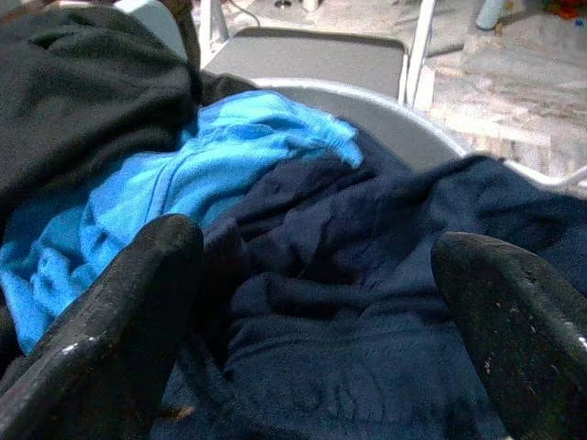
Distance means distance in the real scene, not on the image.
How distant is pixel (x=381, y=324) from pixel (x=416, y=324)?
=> Close to 14 millimetres.
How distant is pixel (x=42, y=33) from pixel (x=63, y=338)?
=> Close to 208 millimetres.
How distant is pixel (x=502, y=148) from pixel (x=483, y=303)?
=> Close to 1251 millimetres.
